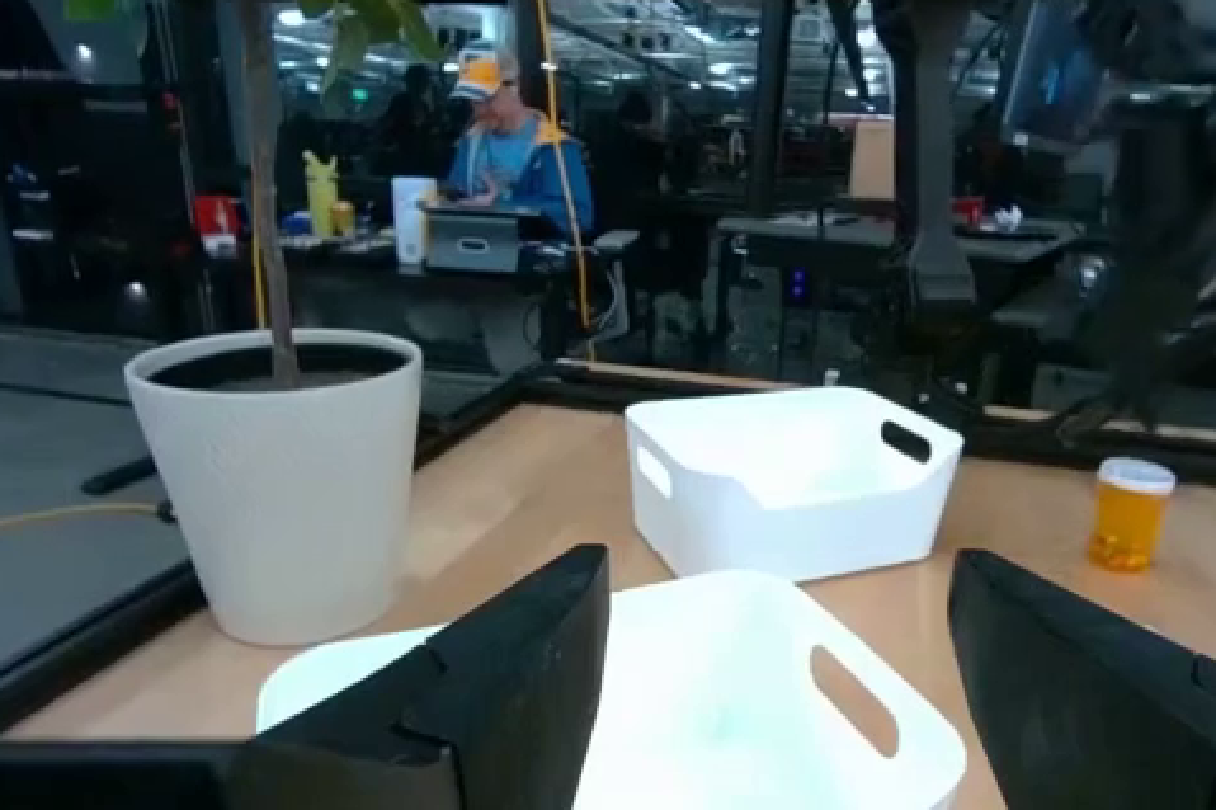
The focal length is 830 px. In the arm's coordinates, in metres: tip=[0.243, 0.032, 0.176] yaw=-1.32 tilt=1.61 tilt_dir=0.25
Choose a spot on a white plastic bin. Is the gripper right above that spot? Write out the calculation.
White plastic bin: pixel (740, 803)
Spot straight below the gripper: below the image
Offset right in the image ≈ 0.017 m
Offset up in the image ≈ 0.173 m
Image right, in the arm's axes = (cos(yaw), sin(yaw)) = (cos(-1.32), sin(-1.32)) = (0.248, -0.969)
Image up, in the arm's axes = (-sin(yaw), cos(yaw)) = (0.969, 0.248)
Move = offset right × image right + offset up × image up = 0.017 × (0.248, -0.969) + 0.173 × (0.969, 0.248) = (0.172, 0.026) m
Target = tip + move = (0.243, 0.032) + (0.172, 0.026) = (0.415, 0.058) m
Length of the move = √(0.172² + 0.026²) = 0.174 m
Lined up (within 0.02 m)? 0.174 ≥ 0.02, so no
